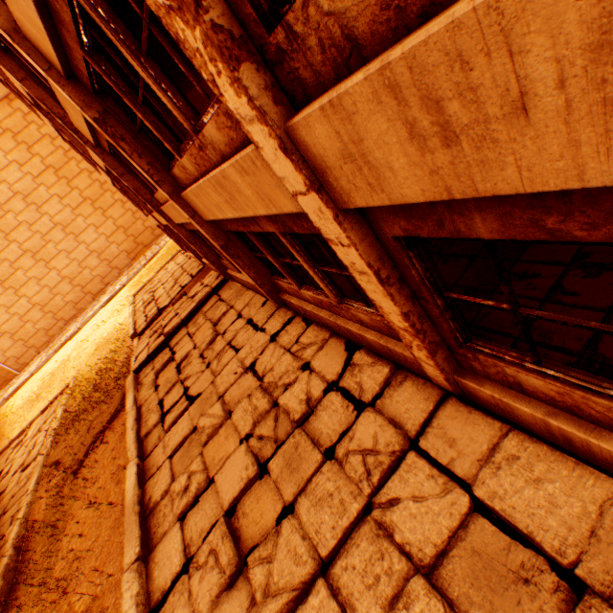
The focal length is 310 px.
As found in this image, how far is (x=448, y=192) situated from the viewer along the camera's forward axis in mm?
1475

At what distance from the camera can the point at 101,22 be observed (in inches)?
114

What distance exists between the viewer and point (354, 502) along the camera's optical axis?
3.59 meters

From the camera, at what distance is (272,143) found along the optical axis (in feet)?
6.84

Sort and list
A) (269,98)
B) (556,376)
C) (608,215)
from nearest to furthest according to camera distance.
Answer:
(608,215), (269,98), (556,376)

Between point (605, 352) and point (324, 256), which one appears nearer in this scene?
point (605, 352)

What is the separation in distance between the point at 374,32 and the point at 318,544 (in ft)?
14.7

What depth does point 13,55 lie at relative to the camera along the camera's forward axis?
7.89 metres

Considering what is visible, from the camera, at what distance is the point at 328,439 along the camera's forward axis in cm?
445

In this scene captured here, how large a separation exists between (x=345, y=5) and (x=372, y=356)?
422 centimetres

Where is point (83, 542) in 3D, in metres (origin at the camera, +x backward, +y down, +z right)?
(-7.34, 5.65, -5.33)

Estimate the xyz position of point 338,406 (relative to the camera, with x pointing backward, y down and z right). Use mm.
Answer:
(-4715, 1540, 494)

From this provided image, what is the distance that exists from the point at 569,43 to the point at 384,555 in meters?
3.96

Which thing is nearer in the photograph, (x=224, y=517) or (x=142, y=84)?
(x=142, y=84)

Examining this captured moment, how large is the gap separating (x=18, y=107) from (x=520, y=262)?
43.4 meters

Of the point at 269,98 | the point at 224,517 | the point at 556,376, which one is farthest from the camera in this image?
the point at 224,517

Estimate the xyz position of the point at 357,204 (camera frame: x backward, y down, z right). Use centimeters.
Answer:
(-209, -69, 35)

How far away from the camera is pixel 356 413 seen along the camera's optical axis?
4.42m

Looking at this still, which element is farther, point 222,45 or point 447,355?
point 447,355

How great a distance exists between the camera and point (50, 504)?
9.11m

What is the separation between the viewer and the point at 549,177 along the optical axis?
1111mm

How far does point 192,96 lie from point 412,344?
2182cm

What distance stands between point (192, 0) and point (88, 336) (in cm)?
2673
